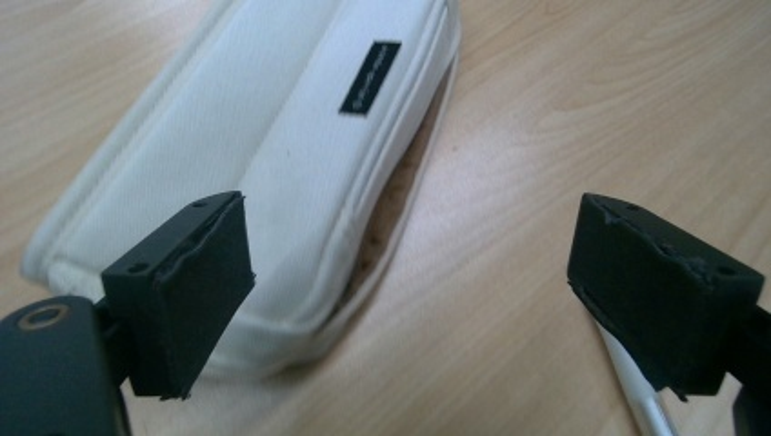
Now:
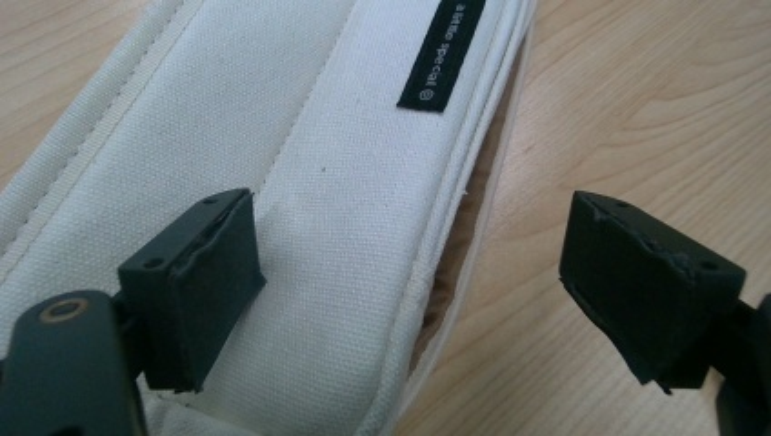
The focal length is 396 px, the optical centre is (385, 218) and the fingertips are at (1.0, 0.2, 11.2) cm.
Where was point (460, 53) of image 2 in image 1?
[381, 78]
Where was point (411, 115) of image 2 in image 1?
[346, 118]
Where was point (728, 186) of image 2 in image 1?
[610, 173]
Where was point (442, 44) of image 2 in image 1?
[371, 73]
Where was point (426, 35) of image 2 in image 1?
[361, 66]
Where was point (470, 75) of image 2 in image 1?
[387, 92]
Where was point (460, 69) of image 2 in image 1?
[380, 88]
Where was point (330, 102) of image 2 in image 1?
[295, 110]
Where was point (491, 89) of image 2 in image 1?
[404, 102]
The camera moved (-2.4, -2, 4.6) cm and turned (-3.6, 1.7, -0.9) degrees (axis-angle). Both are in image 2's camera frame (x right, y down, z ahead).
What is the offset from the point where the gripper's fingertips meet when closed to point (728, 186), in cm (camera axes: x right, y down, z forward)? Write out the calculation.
Match in image 1: (610, 173)
Lens distortion: small
Without the rotation = (610, 173) rotated by (3.6, -1.7, 0.9) degrees = (597, 152)
Disparity in x = 597 - 728 = -131 px
Pixels from centre = 597 - 385 = 212 px
Depth = (focal length · move right - pixels from centre · move ahead) / disparity = (396 · (-2.4) - 212 · 4.6) / (-131) = (-950.4 - 975.2) / (-131) = -1925.6 / (-131) = 14.7 cm
Right of the camera ≈ 12.9 cm
Down from the camera ≈ -1.2 cm
From the fingertips = (right, down, depth) - fingertips = (12.9, -1.2, 14.7) - (1.0, 0.2, 11.2) = (11.9, -1.4, 3.5) cm
Between the fingers? no
